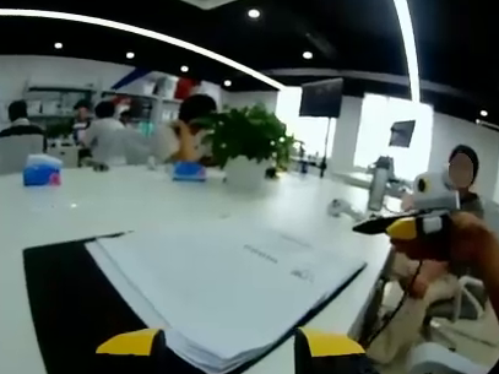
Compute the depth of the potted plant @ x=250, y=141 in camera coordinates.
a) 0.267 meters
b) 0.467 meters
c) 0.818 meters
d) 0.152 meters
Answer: c
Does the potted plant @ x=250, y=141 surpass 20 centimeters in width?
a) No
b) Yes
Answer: b
